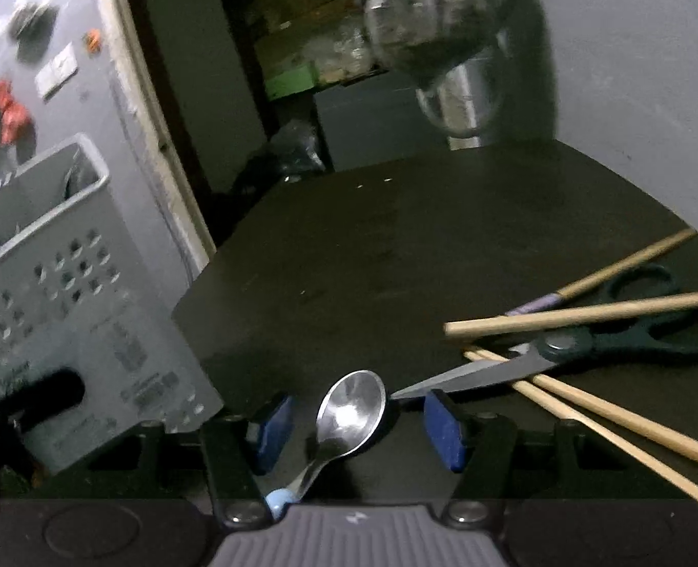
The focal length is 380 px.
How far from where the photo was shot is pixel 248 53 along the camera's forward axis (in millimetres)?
1693

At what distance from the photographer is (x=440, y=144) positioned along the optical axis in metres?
1.12

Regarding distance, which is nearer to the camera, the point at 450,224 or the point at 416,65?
the point at 450,224

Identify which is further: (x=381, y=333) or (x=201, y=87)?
(x=201, y=87)

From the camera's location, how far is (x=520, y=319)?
0.18 m

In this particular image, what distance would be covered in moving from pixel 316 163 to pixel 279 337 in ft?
5.18

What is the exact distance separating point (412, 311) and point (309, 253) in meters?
0.15

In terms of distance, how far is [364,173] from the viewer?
54.1 centimetres

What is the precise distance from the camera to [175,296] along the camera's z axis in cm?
105.0

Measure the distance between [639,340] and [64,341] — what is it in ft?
0.89

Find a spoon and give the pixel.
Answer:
(353,413)

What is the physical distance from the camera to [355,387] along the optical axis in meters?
0.17

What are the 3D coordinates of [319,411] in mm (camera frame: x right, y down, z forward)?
(-14, 61, 175)

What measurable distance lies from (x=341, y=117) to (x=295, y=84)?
0.85 meters

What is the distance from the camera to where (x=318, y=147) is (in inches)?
67.91

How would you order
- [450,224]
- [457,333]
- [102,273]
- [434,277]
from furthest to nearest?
[450,224]
[434,277]
[457,333]
[102,273]

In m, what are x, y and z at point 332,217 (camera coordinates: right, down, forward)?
(-0.019, -0.074, 0.418)

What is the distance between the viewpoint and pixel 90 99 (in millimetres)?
750
